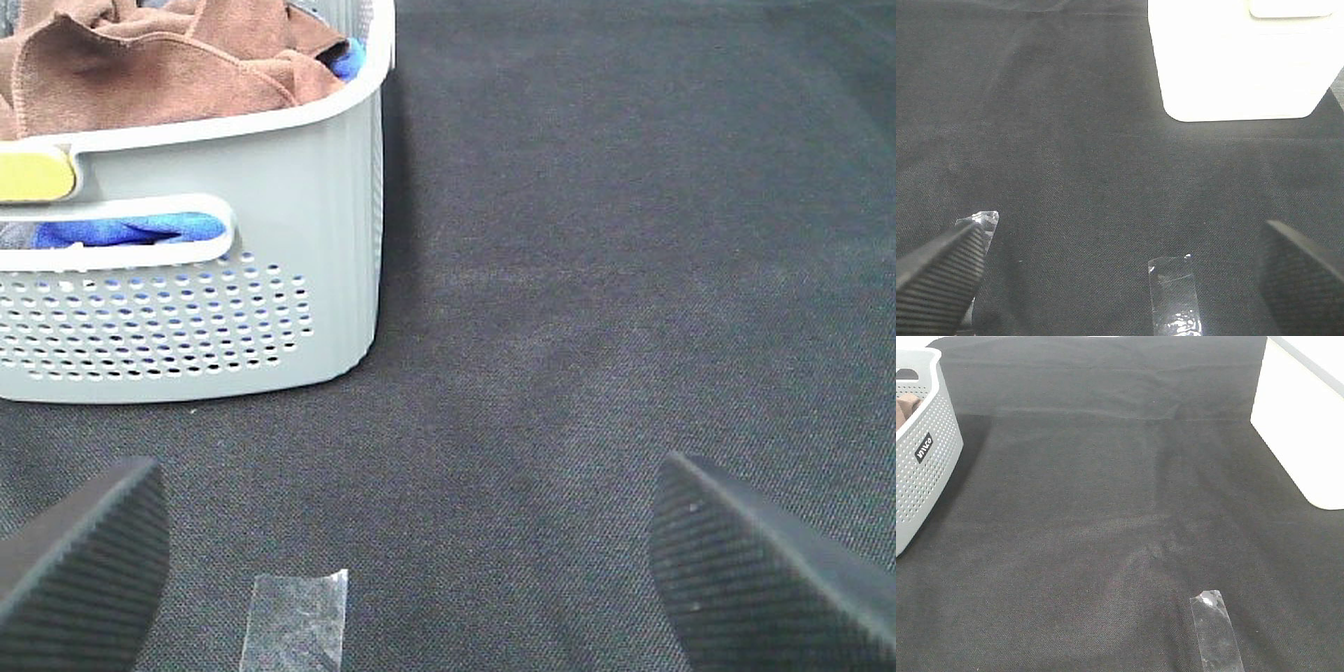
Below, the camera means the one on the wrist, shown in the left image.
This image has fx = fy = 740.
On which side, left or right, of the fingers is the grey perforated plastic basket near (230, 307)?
left
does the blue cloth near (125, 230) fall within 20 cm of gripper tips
No
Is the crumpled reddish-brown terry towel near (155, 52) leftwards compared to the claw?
Yes
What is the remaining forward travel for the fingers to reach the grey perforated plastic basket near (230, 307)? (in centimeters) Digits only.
23.7
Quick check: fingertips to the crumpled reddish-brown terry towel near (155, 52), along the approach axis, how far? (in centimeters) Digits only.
37.3
